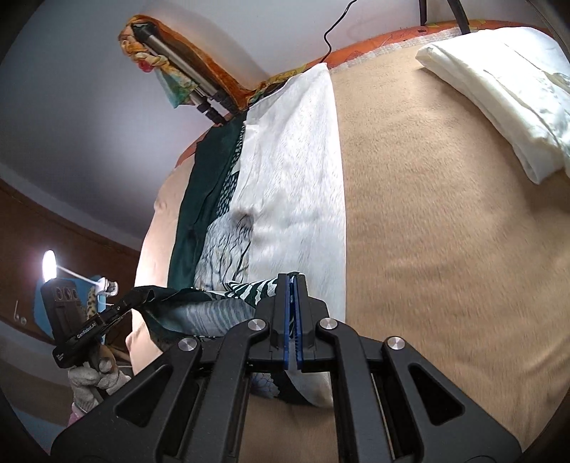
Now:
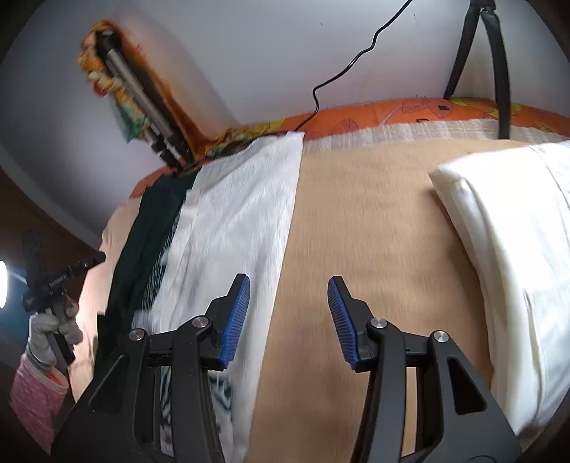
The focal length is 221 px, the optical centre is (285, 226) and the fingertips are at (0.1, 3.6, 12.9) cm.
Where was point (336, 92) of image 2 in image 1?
[341, 36]
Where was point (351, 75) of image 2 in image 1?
[348, 20]
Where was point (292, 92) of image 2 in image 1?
[308, 42]
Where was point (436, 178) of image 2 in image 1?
[420, 57]
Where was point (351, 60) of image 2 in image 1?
[345, 11]
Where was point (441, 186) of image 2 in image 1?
[425, 60]
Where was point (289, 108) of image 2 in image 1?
[308, 55]
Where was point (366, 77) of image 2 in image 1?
[359, 21]
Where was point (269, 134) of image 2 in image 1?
[298, 73]
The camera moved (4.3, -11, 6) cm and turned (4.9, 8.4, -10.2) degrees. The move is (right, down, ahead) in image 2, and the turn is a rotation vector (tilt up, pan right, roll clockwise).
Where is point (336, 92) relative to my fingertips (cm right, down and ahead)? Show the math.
Same point in image 1: (341, 36)
Lens distortion: too large to triangulate
Estimated depth ≈ 25.4 cm
Right of the camera ≈ 6.9 cm
Down from the camera ≈ -18.3 cm
From the fingertips = (right, down, depth) - fingertips = (6.9, -18.3, 25.4) - (0.1, 3.6, 12.9) = (6.8, -21.9, 12.5) cm
Between the fingers? no
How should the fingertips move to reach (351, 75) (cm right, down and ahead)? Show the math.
Same point in image 1: (348, 20)
Lens distortion: too large to triangulate
Estimated depth ≈ 22.7 cm
Right of the camera ≈ 8.5 cm
Down from the camera ≈ -19.6 cm
From the fingertips = (right, down, depth) - fingertips = (8.5, -19.6, 22.7) - (0.1, 3.6, 12.9) = (8.4, -23.2, 9.8) cm
Between the fingers? no
